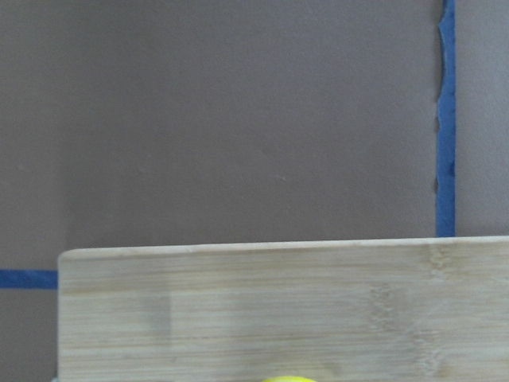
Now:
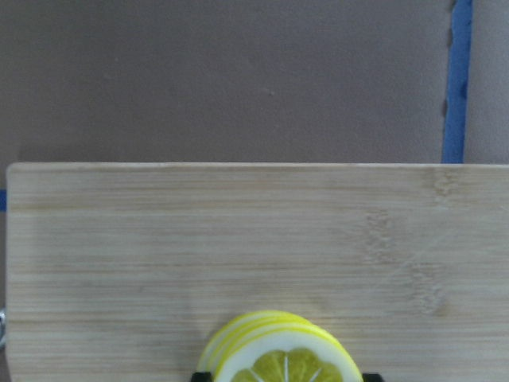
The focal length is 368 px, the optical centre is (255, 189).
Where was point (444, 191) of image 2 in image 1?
[439, 265]
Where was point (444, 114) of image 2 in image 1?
[435, 191]
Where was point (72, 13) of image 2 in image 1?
[110, 117]
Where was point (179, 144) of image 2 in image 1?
[203, 226]
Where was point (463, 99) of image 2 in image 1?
[452, 177]
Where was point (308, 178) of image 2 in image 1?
[317, 257]
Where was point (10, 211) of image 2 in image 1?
[61, 294]
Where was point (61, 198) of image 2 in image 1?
[105, 282]
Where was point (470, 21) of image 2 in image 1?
[454, 109]
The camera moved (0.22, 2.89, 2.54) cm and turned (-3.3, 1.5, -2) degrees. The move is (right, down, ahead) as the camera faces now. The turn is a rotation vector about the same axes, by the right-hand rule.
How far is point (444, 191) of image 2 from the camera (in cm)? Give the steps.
Match in image 1: (439, 265)
Lens distortion: small
Corrected for the turn = (439, 265) rotated by (3.3, -1.5, 2) degrees = (423, 248)
Parallax in y = 248 - 191 = 57 px
Pixels from centre = 248 - 189 = 59 px
Depth = (focal length × move down - pixels from centre × move ahead) / parallax = (368 × 2.89 - 59 × 2.54) / 57 = (1063.52 - 149.86) / 57 = 913.66 / 57 = 16.0 cm
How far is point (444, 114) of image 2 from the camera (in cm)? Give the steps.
Match in image 1: (435, 191)
Lens distortion: small
Corrected for the turn = (435, 191) rotated by (3.3, -1.5, 2) degrees = (424, 176)
Parallax in y = 176 - 114 = 62 px
Pixels from centre = 176 - 189 = -13 px
Depth = (focal length × move down - pixels from centre × move ahead) / parallax = (368 × 2.89 - (-13) × 2.54) / 62 = (1063.52 - (-33.02)) / 62 = 1096.54 / 62 = 17.7 cm
